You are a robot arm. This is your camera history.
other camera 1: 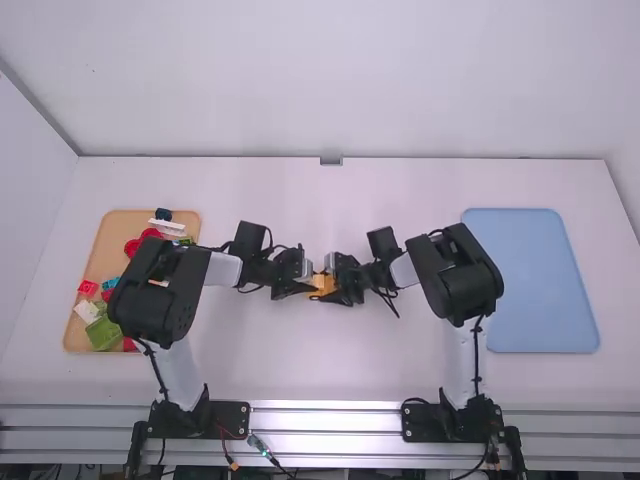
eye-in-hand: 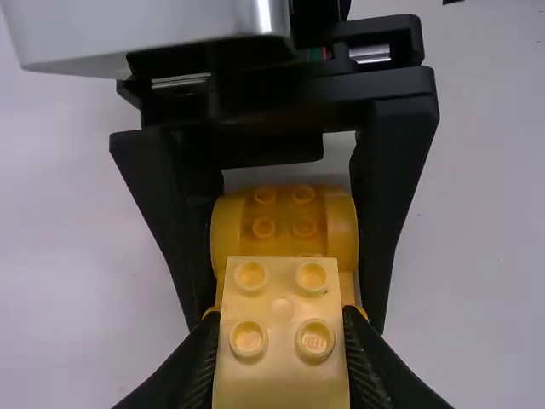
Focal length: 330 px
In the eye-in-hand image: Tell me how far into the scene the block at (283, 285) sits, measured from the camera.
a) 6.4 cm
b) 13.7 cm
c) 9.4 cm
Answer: c)
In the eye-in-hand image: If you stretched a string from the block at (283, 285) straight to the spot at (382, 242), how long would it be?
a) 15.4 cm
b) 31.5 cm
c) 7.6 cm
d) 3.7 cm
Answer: d)
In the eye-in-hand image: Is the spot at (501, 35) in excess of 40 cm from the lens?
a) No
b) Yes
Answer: a)
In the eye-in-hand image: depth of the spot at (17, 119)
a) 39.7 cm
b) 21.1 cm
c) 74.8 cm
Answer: b)
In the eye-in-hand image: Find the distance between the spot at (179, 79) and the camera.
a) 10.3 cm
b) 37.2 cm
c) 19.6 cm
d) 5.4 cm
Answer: a)
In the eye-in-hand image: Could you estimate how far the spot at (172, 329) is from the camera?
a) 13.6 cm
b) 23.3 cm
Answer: a)
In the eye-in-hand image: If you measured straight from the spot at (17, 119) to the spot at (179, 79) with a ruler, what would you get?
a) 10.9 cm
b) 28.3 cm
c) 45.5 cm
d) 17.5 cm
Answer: d)
